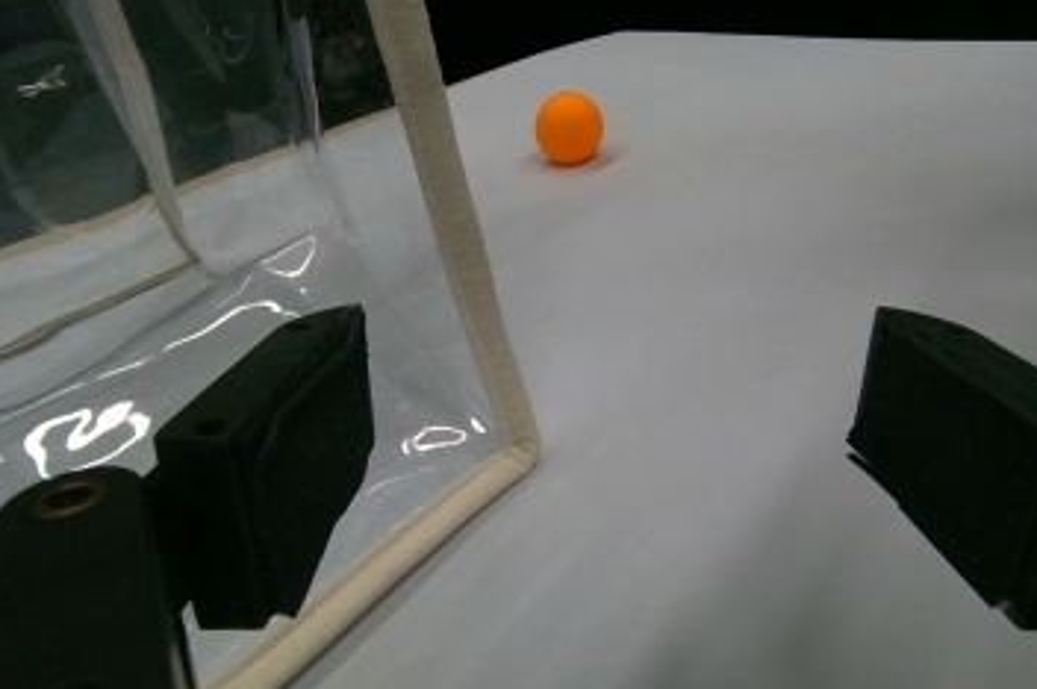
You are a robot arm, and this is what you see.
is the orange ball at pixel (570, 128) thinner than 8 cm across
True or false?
True
